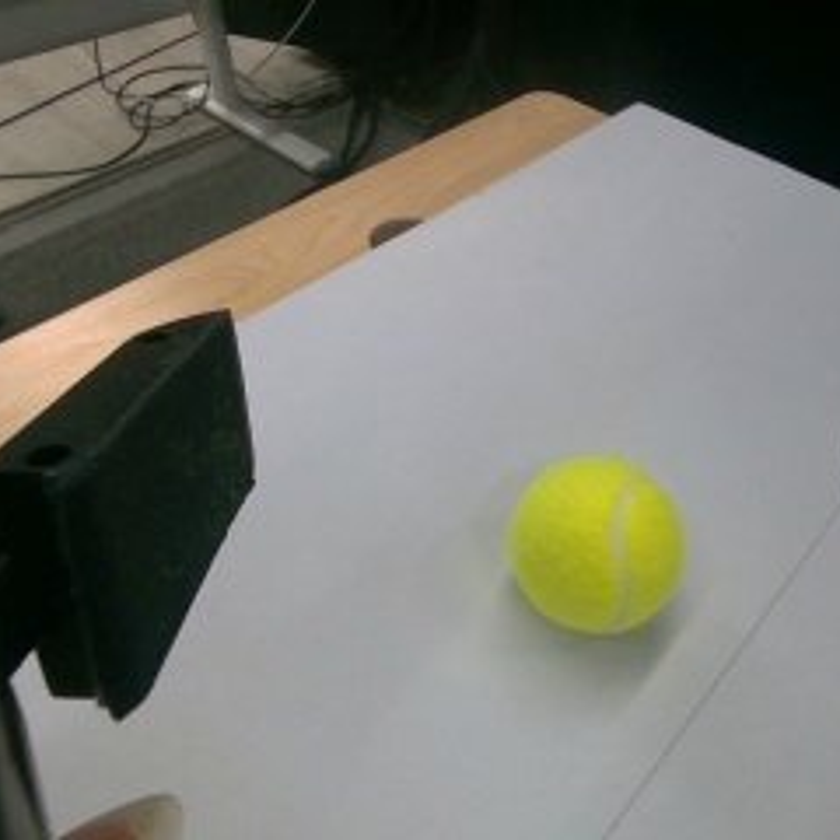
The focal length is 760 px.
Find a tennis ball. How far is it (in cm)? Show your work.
Location: (593, 533)
Opposite edges: (596, 456), (596, 631)
Span in pixels = 631 - 456 = 175 px
Real span ≈ 6.3 cm
Depth = focal length * real span / span in pixels = 760 * 6.3 / 175 = 27.4 cm
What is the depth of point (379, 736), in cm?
26.7
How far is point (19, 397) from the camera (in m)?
0.396
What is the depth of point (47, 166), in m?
1.729
